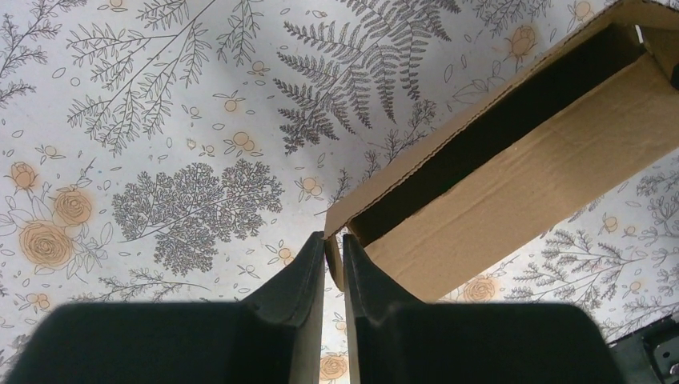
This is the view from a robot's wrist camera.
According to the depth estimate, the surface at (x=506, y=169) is 173 mm from the camera.
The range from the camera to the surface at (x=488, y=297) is 295 mm.
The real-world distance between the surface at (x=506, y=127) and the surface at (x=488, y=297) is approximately 176 mm.
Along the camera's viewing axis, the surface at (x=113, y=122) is 245 mm out.
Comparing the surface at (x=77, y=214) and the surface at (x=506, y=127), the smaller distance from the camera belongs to the surface at (x=506, y=127).
